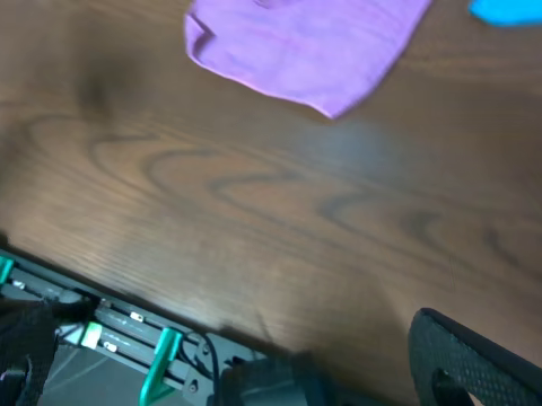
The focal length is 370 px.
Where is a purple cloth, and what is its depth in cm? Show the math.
Pixel: (308, 50)
Opposite edges: (193, 59), (394, 59)
Apparent size = 394 - 193 = 201 px
True size ≈ 26.6 cm
Depth = focal length × true size / apparent size = 370 × 26.6 / 201 = 49.0 cm
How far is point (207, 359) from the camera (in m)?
0.37
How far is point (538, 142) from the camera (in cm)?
40.6
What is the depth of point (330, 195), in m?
0.43
